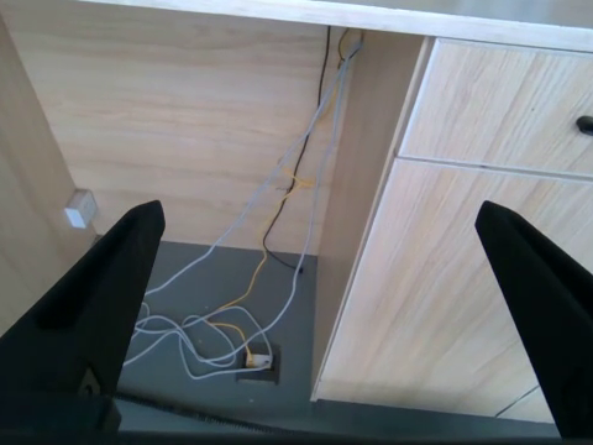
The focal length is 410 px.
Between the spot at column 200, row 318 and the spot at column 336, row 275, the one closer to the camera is the spot at column 336, row 275.
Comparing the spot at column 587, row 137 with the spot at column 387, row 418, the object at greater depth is the spot at column 387, row 418.
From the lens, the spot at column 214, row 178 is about 1.154 m away.
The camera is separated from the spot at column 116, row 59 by 0.925 m.
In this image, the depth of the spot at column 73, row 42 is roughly 0.903 m.
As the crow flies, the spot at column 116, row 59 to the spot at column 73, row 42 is 0.092 m.
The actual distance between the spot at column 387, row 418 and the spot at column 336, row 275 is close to 0.458 m.
